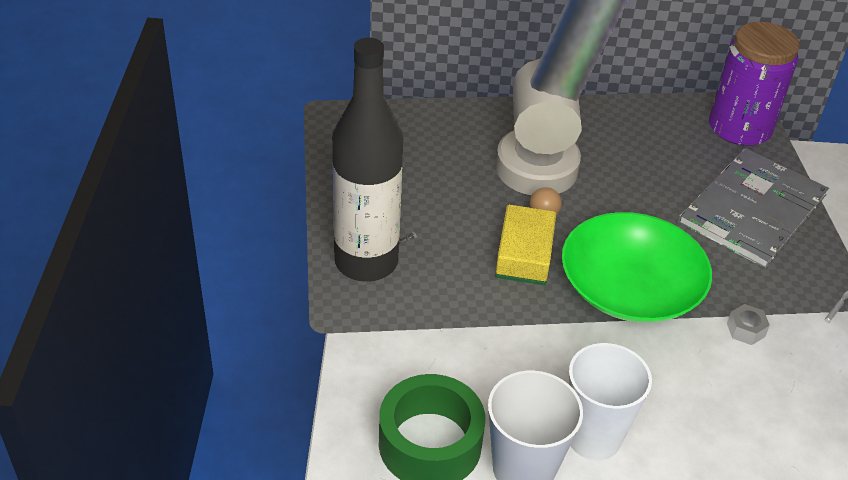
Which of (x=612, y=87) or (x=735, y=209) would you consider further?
(x=612, y=87)

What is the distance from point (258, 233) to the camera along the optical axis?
2192 millimetres

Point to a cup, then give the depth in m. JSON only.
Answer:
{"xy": [607, 385], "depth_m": 1.116}

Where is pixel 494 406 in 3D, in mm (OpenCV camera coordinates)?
(68, 160, 1051)

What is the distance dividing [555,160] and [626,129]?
0.553ft

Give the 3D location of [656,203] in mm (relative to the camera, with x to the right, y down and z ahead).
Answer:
(295, -46, 1392)

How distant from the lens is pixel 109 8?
2737 mm

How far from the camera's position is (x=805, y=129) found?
75.29 inches

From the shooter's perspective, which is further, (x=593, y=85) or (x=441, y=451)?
(x=593, y=85)

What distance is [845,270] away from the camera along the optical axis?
4.334 ft

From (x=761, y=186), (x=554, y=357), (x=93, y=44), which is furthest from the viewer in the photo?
(x=93, y=44)

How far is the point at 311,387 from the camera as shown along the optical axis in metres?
1.924

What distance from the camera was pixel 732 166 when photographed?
143.2cm

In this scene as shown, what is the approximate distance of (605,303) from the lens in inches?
49.56

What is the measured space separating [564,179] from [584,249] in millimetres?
118

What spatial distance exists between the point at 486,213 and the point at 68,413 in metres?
0.545

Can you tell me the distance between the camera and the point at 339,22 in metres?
2.739

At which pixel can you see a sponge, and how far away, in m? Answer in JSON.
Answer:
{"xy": [526, 245], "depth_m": 1.275}

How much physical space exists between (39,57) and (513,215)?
1671 mm
